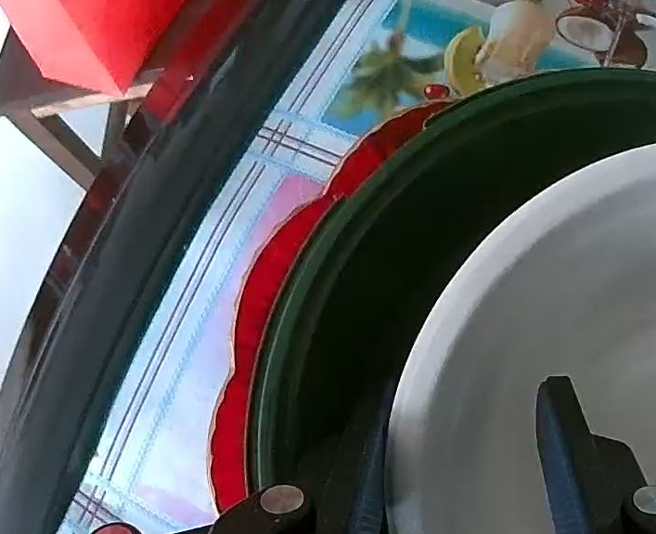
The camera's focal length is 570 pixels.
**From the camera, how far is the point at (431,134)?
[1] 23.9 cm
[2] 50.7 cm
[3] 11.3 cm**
3

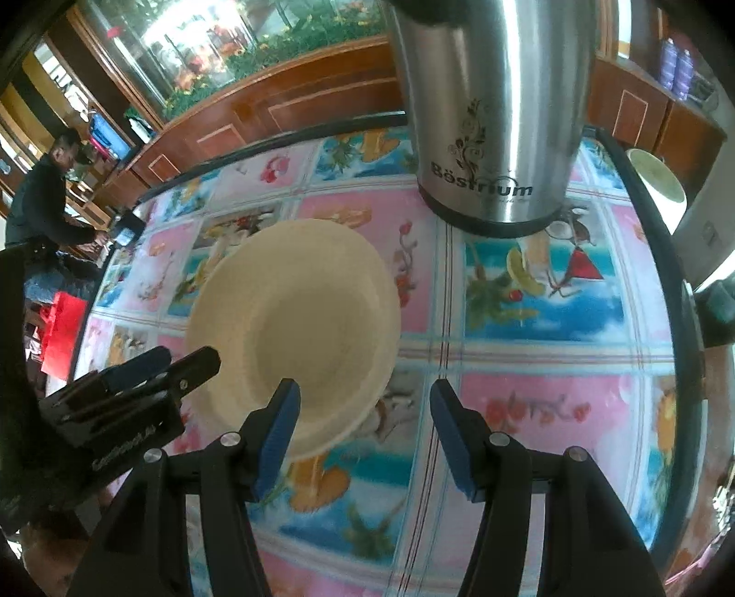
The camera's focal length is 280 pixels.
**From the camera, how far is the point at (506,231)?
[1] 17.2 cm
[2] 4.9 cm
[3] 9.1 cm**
1

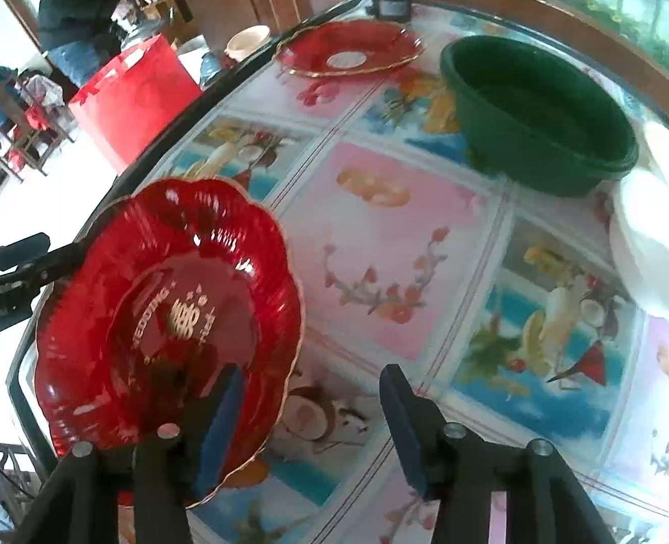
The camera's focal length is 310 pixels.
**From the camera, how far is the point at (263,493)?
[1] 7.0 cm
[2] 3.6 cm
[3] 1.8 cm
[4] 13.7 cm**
4

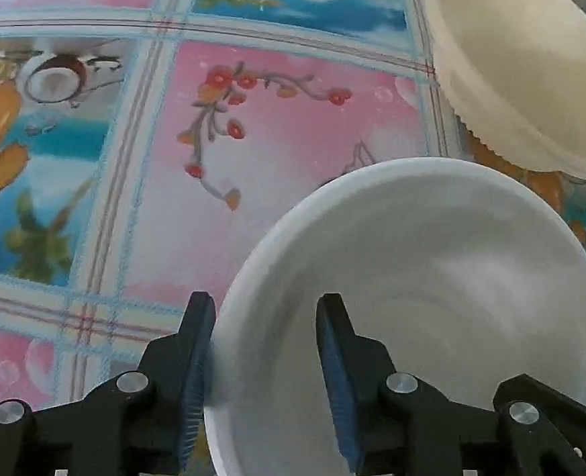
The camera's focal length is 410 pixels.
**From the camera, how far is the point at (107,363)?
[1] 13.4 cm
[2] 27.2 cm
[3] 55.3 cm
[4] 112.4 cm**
1

